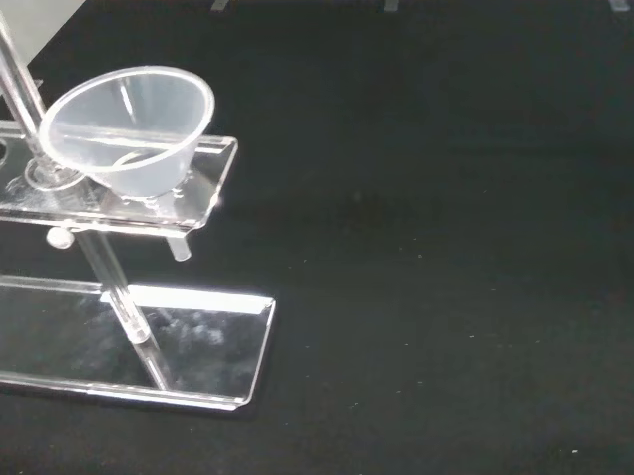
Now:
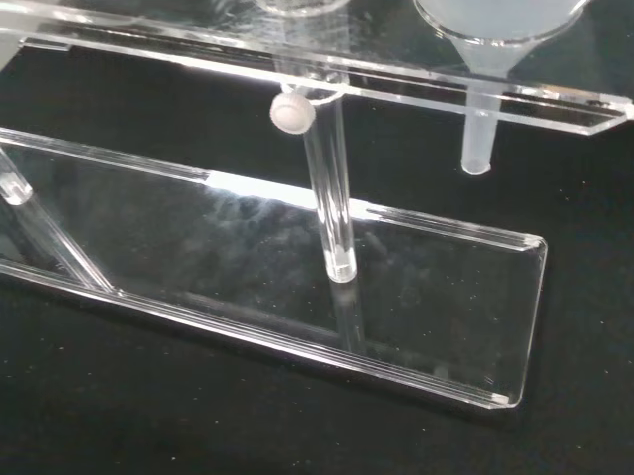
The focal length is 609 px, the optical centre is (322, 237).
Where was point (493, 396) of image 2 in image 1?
[235, 399]
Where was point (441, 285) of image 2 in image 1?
[207, 335]
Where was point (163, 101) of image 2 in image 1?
[13, 232]
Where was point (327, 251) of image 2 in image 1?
[124, 323]
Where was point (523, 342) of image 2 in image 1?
[255, 364]
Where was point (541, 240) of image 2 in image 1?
[272, 299]
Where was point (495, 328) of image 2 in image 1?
[239, 358]
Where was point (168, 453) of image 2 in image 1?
[18, 470]
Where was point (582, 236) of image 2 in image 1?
[298, 293]
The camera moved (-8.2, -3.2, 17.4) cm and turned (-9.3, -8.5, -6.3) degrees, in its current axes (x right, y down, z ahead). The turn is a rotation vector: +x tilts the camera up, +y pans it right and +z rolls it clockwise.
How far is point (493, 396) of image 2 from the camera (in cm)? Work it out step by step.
In image 1: (235, 399)
Lens distortion: small
Corrected for the turn = (235, 399) rotated by (9.3, 8.5, 6.3) degrees = (316, 290)
Parallax in x = 316 - 493 = -177 px
Pixels from centre = 316 - 322 = -6 px
Depth = (focal length · move right - pixels from centre · move ahead) / parallax = (609 · (-8.2) - (-6) · 17.4) / (-177) = (-4993.8 - (-104.4)) / (-177) = -4889.4 / (-177) = 27.6 cm
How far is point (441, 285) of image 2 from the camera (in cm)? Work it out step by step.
In image 1: (207, 335)
Lens distortion: small
Corrected for the turn = (207, 335) rotated by (9.3, 8.5, 6.3) degrees = (295, 227)
Parallax in x = 295 - 441 = -146 px
Pixels from centre = 295 - 322 = -27 px
Depth = (focal length · move right - pixels from centre · move ahead) / parallax = (609 · (-8.2) - (-27) · 17.4) / (-146) = (-4993.8 - (-469.8)) / (-146) = -4524 / (-146) = 31.0 cm
